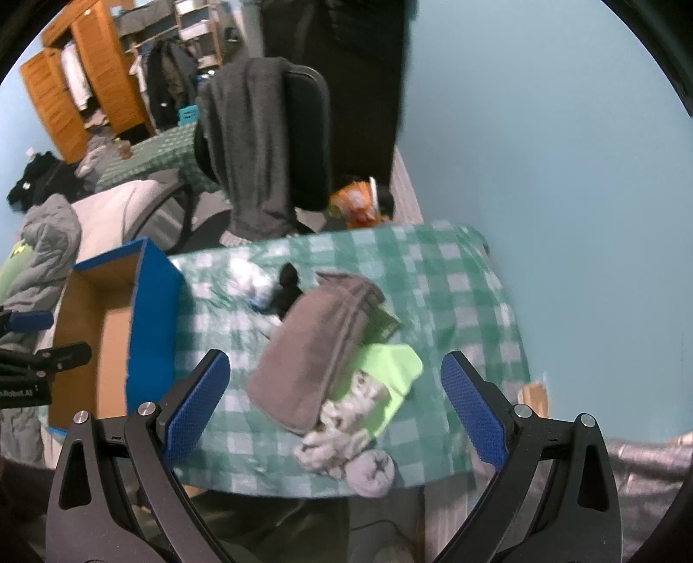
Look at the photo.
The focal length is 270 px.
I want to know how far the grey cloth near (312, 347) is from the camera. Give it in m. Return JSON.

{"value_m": 0.298}

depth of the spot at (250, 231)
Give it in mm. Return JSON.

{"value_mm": 729}

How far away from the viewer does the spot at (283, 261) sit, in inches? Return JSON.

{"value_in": 16.5}

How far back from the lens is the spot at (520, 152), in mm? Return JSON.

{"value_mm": 282}

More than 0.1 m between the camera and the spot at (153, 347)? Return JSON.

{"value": true}

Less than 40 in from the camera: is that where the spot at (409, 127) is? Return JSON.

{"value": true}

